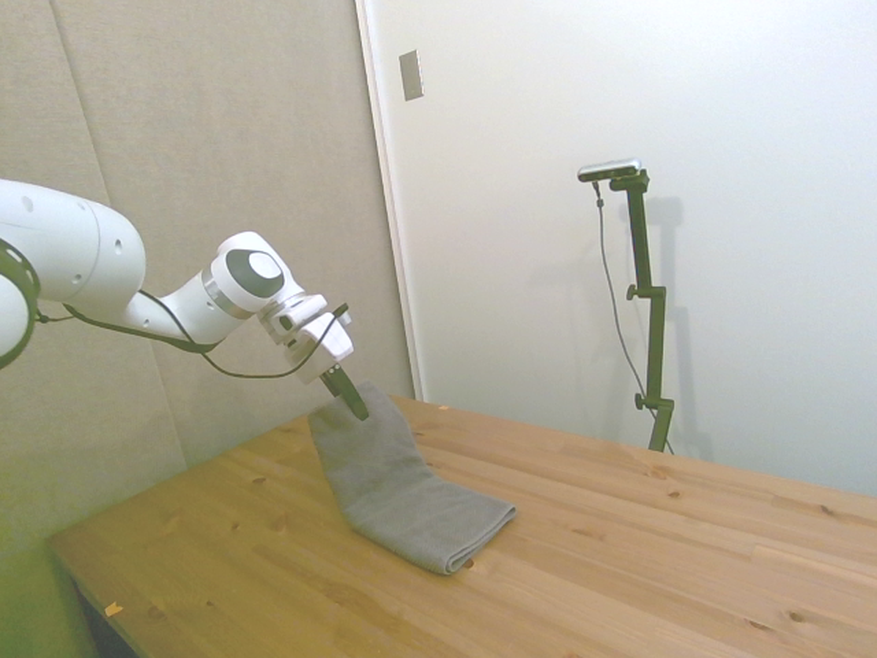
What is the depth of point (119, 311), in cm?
62.6
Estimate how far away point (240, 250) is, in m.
0.77
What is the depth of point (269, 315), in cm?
84.6
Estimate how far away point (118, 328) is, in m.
0.68
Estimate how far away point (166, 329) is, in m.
0.74
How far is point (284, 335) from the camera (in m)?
0.84
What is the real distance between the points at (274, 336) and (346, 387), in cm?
13.8
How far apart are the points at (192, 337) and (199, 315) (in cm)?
3.8
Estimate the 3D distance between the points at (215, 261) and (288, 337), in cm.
16.6
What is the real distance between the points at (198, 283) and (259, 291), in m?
0.09
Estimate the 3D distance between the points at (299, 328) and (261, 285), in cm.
8.7
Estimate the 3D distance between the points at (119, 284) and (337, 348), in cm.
30.7
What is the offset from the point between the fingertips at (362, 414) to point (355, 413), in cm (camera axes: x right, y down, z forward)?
-0.9, -0.4, -1.2
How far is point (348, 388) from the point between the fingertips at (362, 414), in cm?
5.2
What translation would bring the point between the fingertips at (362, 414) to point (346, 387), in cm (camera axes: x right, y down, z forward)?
-2.4, -4.7, -1.8
